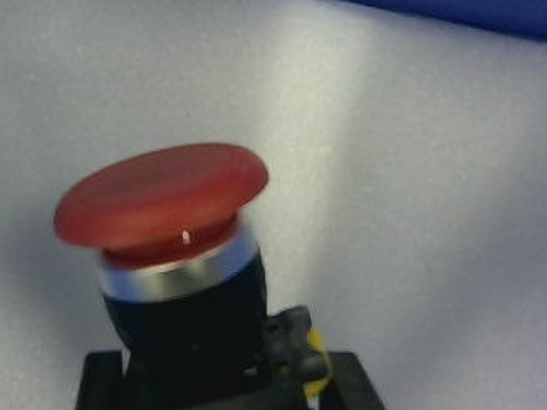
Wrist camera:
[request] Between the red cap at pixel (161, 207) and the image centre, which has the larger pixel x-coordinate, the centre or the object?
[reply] The centre.
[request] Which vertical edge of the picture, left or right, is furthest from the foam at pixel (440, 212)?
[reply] Left.
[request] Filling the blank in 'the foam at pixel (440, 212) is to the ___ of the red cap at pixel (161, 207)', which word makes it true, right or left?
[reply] Right.
